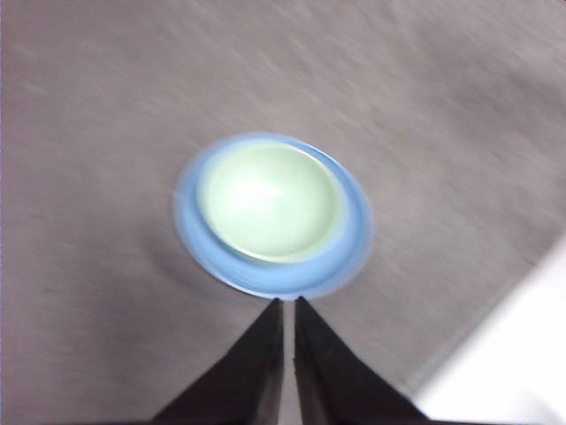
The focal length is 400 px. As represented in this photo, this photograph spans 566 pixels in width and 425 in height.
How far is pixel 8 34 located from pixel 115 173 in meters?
0.288

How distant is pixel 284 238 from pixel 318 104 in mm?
227

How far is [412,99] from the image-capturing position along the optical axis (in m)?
0.588

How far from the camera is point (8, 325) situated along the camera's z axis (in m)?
0.345

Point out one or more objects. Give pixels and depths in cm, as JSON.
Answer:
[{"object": "plate", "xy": [353, 258], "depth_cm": 42.4}, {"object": "bowl", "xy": [272, 202], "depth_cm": 44.3}]

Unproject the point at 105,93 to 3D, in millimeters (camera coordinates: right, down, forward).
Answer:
(-232, -151, 509)

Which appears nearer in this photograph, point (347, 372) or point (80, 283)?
point (347, 372)

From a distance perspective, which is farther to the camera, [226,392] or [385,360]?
[385,360]

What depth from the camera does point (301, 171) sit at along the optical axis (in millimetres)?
466

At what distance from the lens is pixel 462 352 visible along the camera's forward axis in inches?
15.34

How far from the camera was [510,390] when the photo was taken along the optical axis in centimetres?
37.6

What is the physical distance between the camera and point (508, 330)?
0.410m

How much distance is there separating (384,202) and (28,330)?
0.378 metres

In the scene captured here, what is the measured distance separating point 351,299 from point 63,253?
283 millimetres

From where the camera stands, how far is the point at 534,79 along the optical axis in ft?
2.179

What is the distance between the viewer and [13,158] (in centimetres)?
43.6

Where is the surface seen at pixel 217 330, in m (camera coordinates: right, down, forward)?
(-0.065, 0.107, 0.367)

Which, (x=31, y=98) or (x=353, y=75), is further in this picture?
(x=353, y=75)
